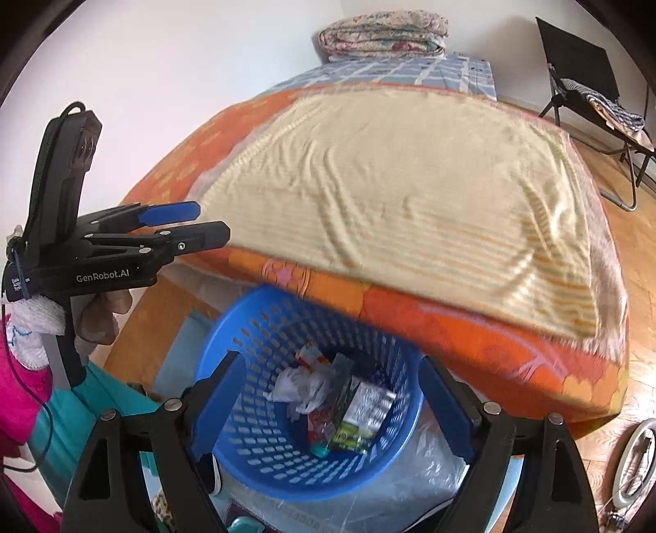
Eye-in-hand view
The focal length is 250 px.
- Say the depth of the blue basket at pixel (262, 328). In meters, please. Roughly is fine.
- Around 0.34 m.
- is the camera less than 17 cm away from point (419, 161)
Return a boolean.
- false
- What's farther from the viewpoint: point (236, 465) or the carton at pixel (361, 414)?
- Looks like the carton at pixel (361, 414).
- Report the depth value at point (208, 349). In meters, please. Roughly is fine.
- The camera is 0.28 m from point (208, 349).
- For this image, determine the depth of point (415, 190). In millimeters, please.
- Its depth is about 248 mm.
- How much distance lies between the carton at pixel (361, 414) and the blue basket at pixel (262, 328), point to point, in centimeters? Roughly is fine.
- Roughly 18 cm.
